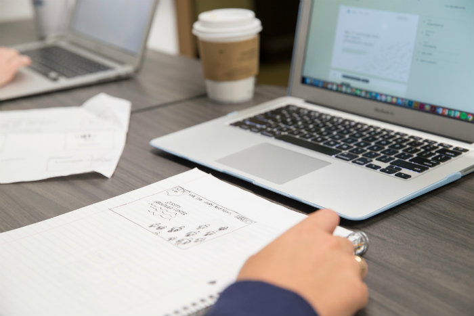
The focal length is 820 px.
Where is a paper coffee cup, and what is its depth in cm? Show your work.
Location: (229, 53)
Edge pixels: (225, 9), (232, 102)
Span in pixels = sqrt((232 - 225)**2 + (102 - 9)**2) = 93 px
Actual span ~ 12.7 cm
Depth = focal length * actual span / span in pixels = 820 * 12.7 / 93 = 112.0 cm
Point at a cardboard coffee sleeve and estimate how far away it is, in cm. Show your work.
Location: (229, 59)
Edge pixels: (201, 61), (258, 57)
Span in pixels = sqrt((258 - 201)**2 + (61 - 57)**2) = 57 px
Actual span ~ 7.8 cm
Depth = focal length * actual span / span in pixels = 820 * 7.8 / 57 = 112.2 cm
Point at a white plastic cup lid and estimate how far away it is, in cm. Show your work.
Location: (226, 24)
Edge pixels: (193, 26), (259, 21)
Span in pixels = sqrt((259 - 193)**2 + (26 - 21)**2) = 66 px
Actual span ~ 8.9 cm
Depth = focal length * actual span / span in pixels = 820 * 8.9 / 66 = 110.6 cm
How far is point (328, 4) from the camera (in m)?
1.028
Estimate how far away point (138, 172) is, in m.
0.912
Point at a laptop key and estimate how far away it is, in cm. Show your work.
Location: (309, 145)
Edge pixels: (277, 136), (341, 151)
Span in pixels = sqrt((341 - 277)**2 + (151 - 136)**2) = 66 px
Actual span ~ 7.4 cm
Depth = focal length * actual span / span in pixels = 820 * 7.4 / 66 = 91.9 cm
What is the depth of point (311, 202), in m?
0.808
